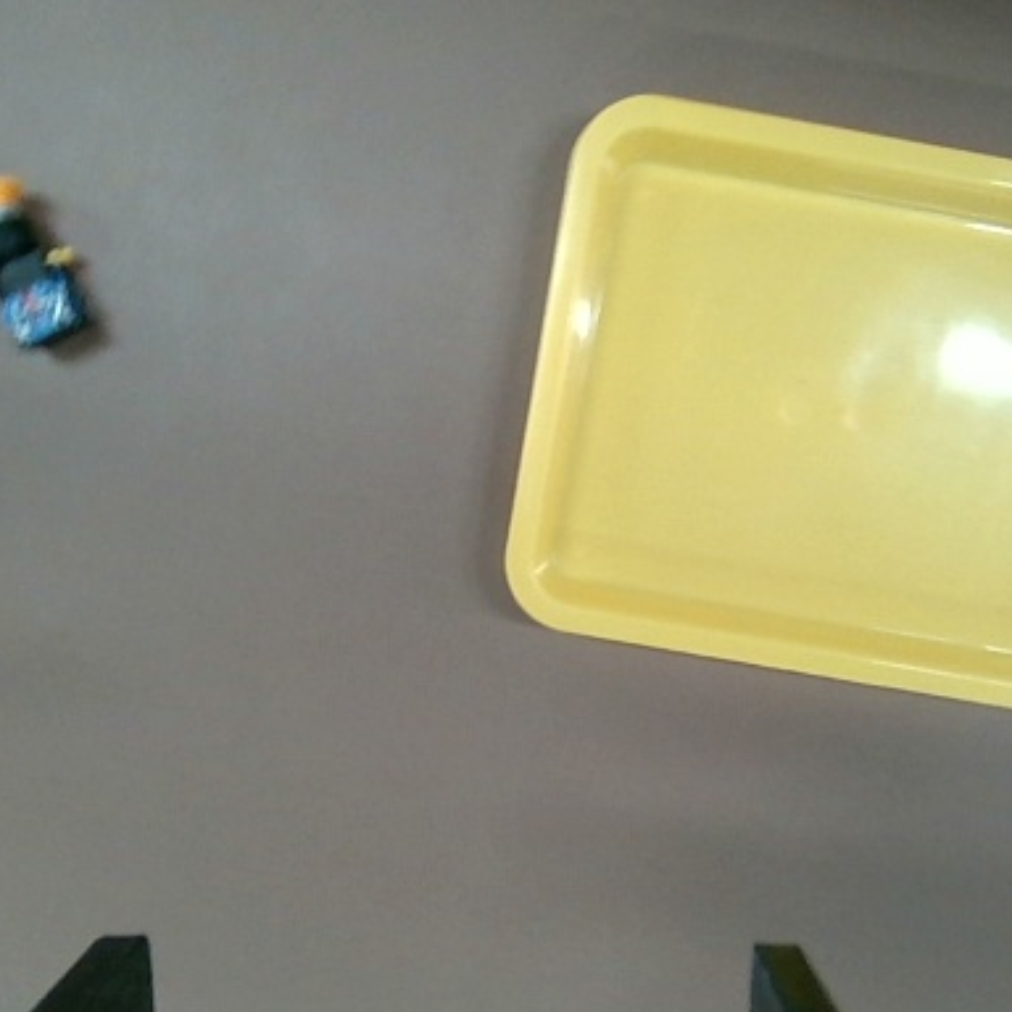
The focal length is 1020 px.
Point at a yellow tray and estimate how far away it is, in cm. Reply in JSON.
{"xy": [876, 391], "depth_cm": 53.1}
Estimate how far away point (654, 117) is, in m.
0.487
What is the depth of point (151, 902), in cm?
59.0
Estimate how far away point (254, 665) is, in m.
0.565
